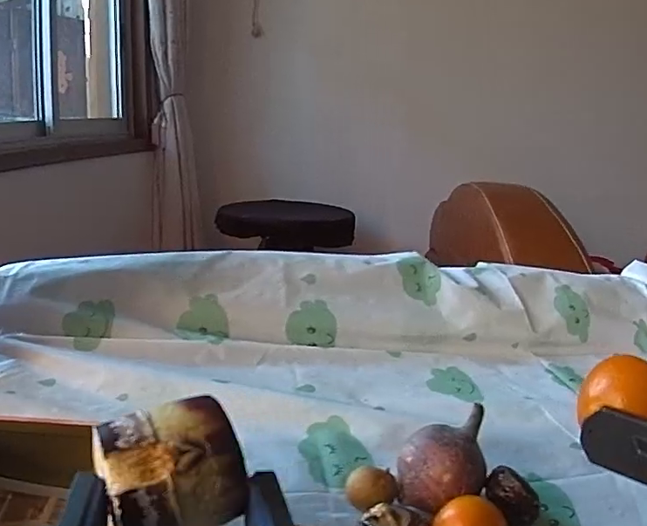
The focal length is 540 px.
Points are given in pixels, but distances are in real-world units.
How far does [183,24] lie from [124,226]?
98.9 cm

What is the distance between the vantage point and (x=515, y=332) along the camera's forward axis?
0.489 m

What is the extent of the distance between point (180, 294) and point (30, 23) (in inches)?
66.53

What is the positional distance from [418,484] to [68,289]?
0.335m

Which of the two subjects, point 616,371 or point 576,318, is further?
point 576,318

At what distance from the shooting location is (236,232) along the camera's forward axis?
7.012ft

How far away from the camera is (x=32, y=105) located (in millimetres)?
1640

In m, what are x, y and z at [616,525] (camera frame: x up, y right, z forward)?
(-0.135, 0.181, 0.249)

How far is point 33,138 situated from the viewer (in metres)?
1.590

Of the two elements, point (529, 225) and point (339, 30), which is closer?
point (529, 225)

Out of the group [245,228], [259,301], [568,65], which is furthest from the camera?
[568,65]

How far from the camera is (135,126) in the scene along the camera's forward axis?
2.234 meters

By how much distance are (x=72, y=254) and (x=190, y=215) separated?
2.405 feet

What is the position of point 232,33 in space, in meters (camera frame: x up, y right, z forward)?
(1.157, -0.385, 2.481)

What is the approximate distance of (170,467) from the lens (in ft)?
0.321

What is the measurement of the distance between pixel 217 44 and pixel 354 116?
2.488 feet

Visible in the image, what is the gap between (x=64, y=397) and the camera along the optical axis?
32.0 cm

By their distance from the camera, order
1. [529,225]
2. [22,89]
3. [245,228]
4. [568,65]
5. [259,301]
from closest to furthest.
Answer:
[259,301] → [529,225] → [22,89] → [245,228] → [568,65]

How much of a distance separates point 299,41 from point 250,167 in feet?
2.249

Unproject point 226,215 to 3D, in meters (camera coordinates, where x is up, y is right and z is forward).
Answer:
(0.194, -0.389, 2.147)

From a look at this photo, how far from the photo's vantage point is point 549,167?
2459 millimetres

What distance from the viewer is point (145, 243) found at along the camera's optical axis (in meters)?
2.300
